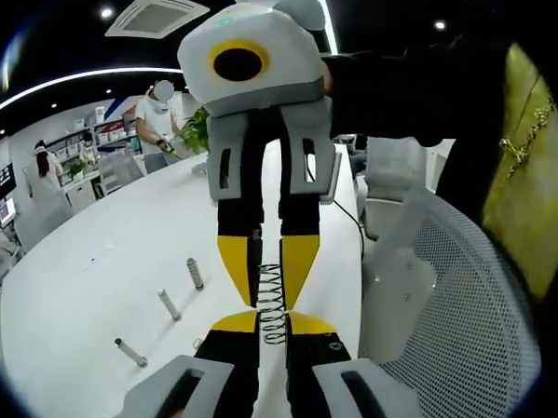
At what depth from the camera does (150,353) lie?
0.164 meters

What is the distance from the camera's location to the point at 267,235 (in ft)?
1.379

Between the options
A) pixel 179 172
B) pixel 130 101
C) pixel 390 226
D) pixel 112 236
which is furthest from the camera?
pixel 130 101

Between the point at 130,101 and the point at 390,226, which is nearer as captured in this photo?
the point at 390,226

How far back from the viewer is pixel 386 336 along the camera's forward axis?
0.189 m

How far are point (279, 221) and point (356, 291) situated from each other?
25.5 centimetres

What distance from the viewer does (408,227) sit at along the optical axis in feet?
0.819

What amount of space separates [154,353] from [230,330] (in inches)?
8.25

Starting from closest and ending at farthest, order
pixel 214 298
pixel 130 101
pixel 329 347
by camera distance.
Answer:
pixel 329 347 < pixel 214 298 < pixel 130 101

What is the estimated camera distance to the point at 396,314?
0.202 metres

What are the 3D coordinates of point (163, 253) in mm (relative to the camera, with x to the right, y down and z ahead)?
(-245, 92, 360)

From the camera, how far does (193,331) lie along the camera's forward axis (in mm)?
208

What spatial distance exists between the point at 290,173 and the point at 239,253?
5.5 centimetres

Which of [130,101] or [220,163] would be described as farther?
[130,101]

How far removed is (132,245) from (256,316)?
454mm

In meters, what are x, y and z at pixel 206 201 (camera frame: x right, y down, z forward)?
(-0.232, -0.026, 0.603)

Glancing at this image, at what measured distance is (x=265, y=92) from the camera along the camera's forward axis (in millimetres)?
90

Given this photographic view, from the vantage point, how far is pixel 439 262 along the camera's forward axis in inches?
6.88

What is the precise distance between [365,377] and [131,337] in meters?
0.305

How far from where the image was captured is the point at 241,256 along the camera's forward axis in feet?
0.364

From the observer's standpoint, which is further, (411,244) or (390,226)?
(390,226)

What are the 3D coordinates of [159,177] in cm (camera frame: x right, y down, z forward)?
(-68.1, -19.2, 97.7)

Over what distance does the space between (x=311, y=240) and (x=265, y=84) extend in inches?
3.35
